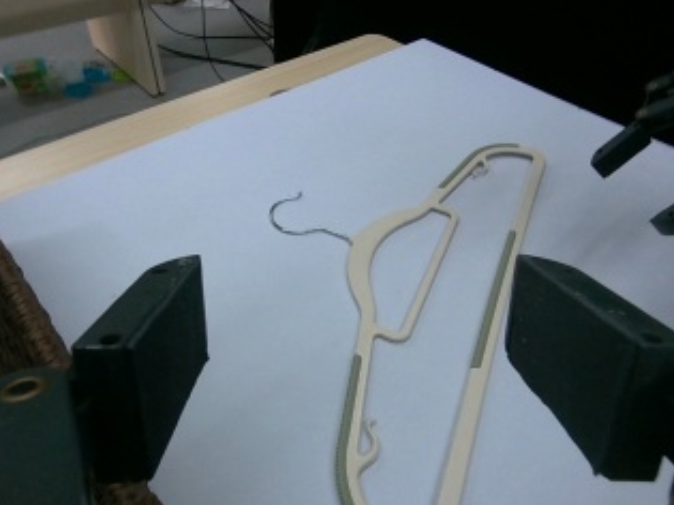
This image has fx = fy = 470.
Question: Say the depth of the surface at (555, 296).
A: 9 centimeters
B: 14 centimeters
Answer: A

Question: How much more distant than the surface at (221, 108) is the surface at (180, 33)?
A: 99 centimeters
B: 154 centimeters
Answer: B

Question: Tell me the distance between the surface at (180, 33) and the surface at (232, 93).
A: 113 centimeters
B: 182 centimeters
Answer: B

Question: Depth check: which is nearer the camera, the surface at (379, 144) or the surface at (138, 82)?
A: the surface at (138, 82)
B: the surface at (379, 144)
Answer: B

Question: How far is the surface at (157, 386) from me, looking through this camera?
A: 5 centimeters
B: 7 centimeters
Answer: B

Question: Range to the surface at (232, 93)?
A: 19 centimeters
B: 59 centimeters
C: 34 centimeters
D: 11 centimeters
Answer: B

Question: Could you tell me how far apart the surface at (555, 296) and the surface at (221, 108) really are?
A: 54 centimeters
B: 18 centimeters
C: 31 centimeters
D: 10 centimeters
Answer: A

